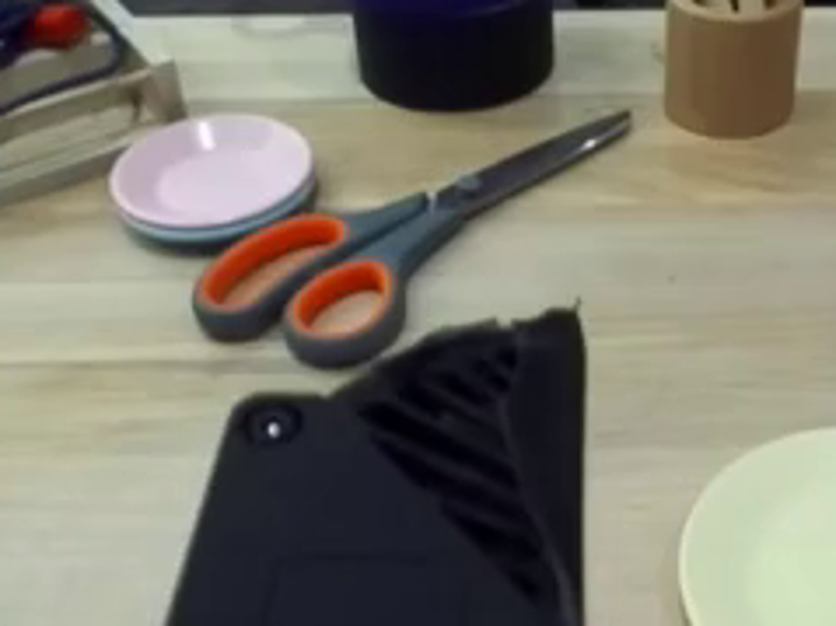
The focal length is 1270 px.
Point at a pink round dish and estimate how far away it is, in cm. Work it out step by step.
Position in the image: (211, 169)
Edge pixels: (113, 171), (309, 171)
Size in the image = 309 - 113 = 196 px
True size ≈ 7.9 cm
Depth = focal length · true size / size in the image = 1270 · 7.9 / 196 = 51.2 cm
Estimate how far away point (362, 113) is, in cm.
58.2
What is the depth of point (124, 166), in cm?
51.7
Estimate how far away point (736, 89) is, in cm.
54.8
